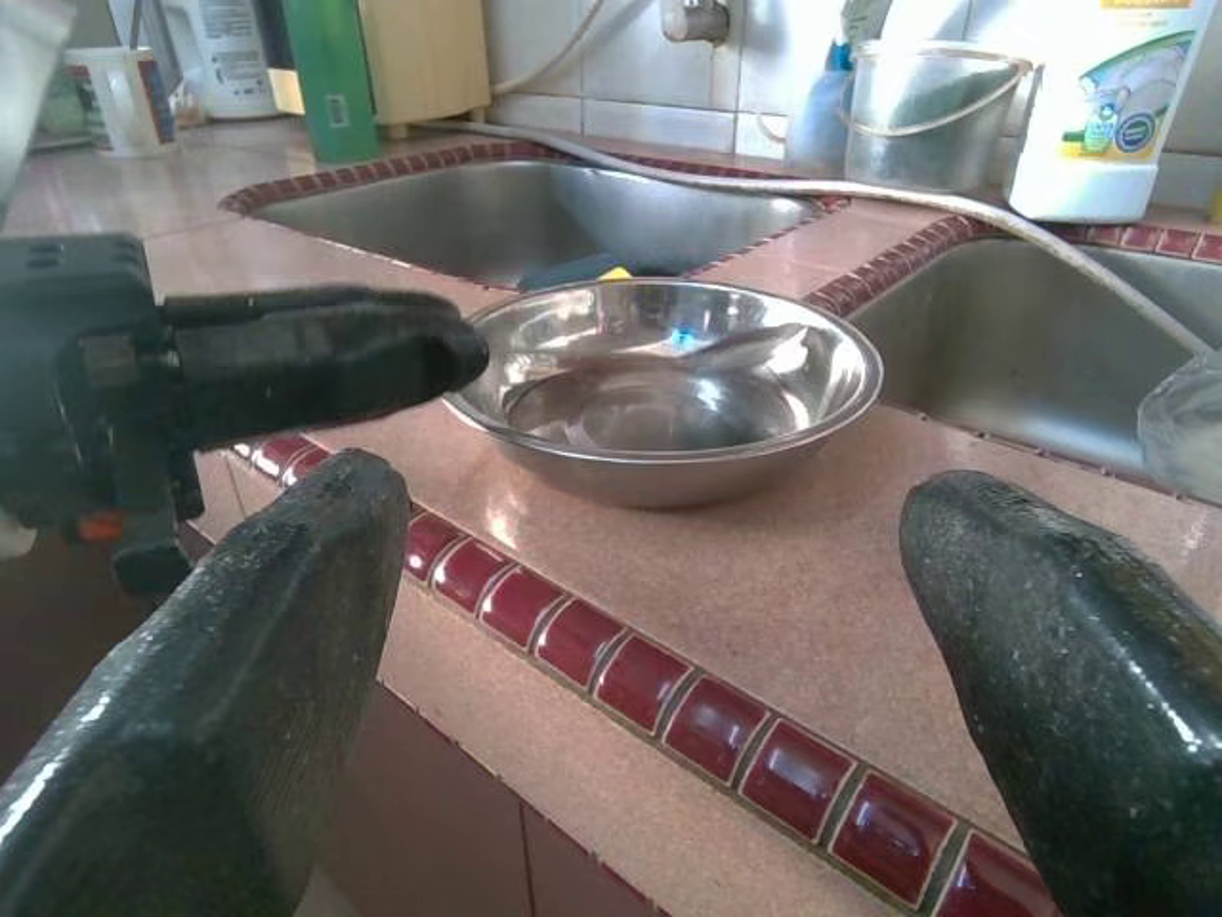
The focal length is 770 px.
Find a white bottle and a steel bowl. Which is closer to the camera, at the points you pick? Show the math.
White bottle: at (1117, 58), depth ≈ 43.7 cm
Steel bowl: at (652, 438), depth ≈ 25.6 cm
Compare the depths: 25.6 < 43.7
Closer to the camera: steel bowl
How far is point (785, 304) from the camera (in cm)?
28.2
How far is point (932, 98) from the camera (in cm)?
49.4
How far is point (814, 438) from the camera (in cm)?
19.7
